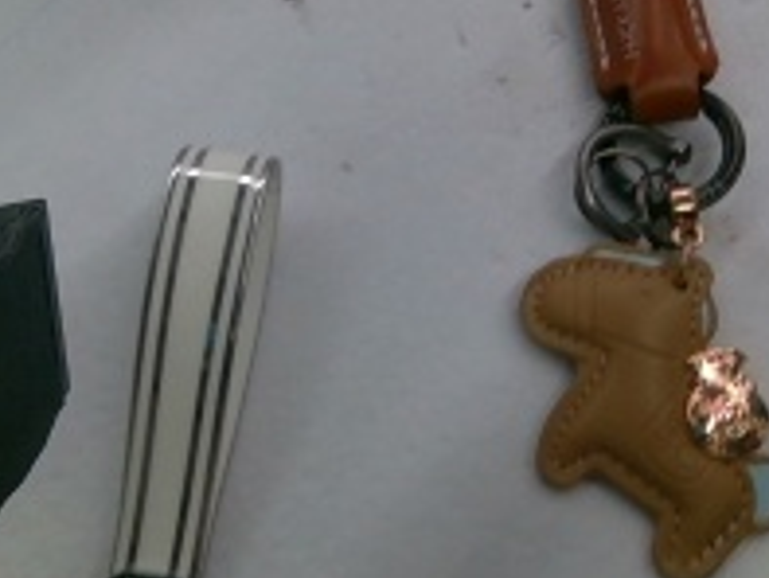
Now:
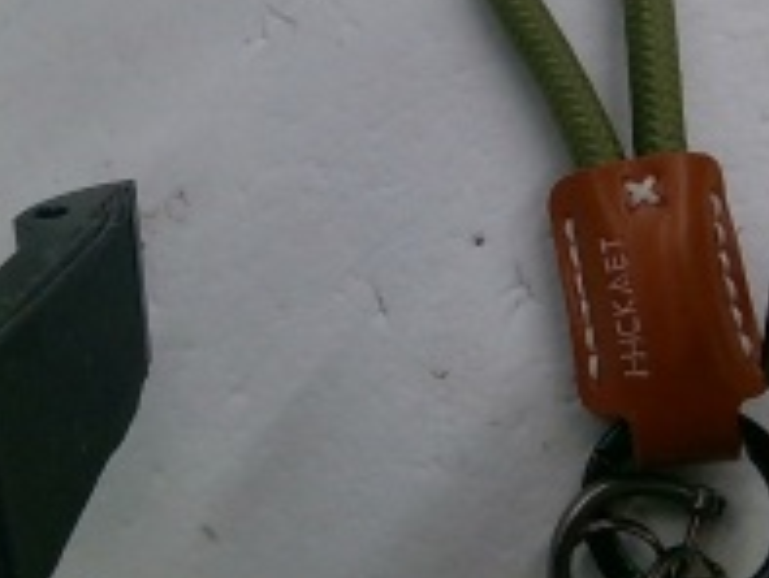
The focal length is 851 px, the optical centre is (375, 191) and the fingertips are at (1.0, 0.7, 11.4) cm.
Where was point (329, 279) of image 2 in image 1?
[427, 23]
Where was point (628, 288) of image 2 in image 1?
[626, 7]
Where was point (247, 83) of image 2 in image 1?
out of view
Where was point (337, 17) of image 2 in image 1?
out of view
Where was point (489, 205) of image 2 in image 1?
out of view
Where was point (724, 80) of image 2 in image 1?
out of view
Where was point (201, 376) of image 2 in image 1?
[339, 77]
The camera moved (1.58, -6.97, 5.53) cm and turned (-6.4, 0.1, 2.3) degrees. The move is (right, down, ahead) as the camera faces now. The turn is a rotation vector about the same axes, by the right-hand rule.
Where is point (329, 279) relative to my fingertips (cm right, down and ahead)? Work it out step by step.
In image 1: (427, 23)
Lens distortion: small
Without the rotation = (427, 23) rotated by (6.4, -0.1, -2.3) degrees = (418, -80)
Parallax in y = -80 − 279 = -359 px
Pixels from centre = -80 − 191 = -271 px
Depth = (focal length × move down − pixels from centre × move ahead) ÷ parallax = (851 × (-6.97) − (-271) × 5.53) ÷ (-359) = (-5931.47 − (-1498.63)) ÷ (-359) = -4432.84 ÷ (-359) = 12.3 cm
Right of the camera = (x − centre x) × depth ÷ focal length = (329 − 375) × 12.3 ÷ 851 = -0.7 cm
Down from the camera = (y − centre y) × depth ÷ focal length = (279 − 191) × 12.3 ÷ 851 = 1.3 cm
Offset = (right, down, depth) − fingertips = (-0.7, 1.3, 12.3) − (1.0, 0.7, 11.4) = (-1.7, 0.6, 0.9) cm
Is that point where the fingertips would close? maybe
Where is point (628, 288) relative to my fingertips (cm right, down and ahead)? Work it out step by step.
In image 1: (626, 7)
Lens distortion: small
Without the rotation = (626, 7) rotated by (6.4, -0.1, -2.3) degrees = (623, -106)
Parallax in y = -106 − 288 = -394 px
Pixels from centre = -106 − 191 = -297 px
Depth = (focal length × move down − pixels from centre × move ahead) ÷ parallax = (851 × (-6.97) − (-297) × 5.53) ÷ (-394) = (-5931.47 − (-1642.41)) ÷ (-394) = -4289.06 ÷ (-394) = 10.9 cm
Right of the camera = (x − centre x) × depth ÷ focal length = (628 − 375) × 10.9 ÷ 851 = 3.2 cm
Down from the camera = (y − centre y) × depth ÷ focal length = (288 − 191) × 10.9 ÷ 851 = 1.2 cm
Offset = (right, down, depth) − fingertips = (3.2, 1.2, 10.9) − (1.0, 0.7, 11.4) = (2.2, 0.5, -0.5) cm
Is that point where the fingertips would close? maybe
